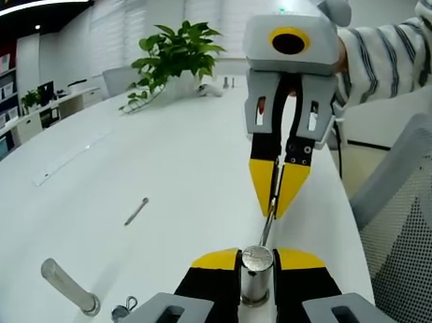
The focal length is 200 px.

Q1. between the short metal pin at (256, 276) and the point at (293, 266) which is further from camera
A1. the short metal pin at (256, 276)

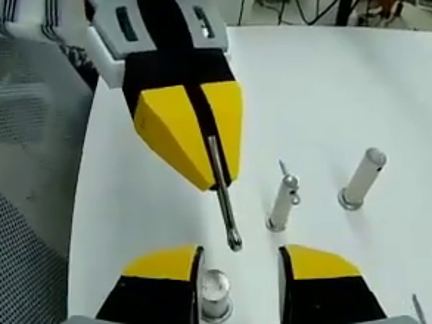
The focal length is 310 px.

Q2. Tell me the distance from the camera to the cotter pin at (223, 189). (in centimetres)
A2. about 12.9 centimetres

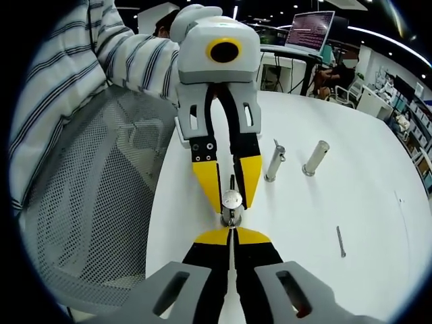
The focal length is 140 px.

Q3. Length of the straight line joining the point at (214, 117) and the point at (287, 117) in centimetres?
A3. about 18.7 centimetres

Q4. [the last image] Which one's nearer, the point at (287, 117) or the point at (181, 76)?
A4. the point at (181, 76)

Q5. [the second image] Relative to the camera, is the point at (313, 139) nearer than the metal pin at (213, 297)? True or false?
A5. false

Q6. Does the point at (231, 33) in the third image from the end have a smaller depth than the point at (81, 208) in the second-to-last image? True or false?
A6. false

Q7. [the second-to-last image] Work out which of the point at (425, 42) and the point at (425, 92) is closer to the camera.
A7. the point at (425, 92)

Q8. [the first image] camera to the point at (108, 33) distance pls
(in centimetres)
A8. about 267.6 centimetres

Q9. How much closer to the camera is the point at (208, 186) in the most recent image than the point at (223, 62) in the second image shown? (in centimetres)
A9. 3.5 centimetres

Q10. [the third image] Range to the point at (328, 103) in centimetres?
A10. about 43.2 centimetres

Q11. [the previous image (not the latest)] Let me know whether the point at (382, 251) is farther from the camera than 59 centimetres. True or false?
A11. false

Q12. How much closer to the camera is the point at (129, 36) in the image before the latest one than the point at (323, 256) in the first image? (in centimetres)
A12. 2.4 centimetres

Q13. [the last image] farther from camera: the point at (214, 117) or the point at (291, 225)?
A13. the point at (214, 117)

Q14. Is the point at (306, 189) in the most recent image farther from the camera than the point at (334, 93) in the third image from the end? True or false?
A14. true

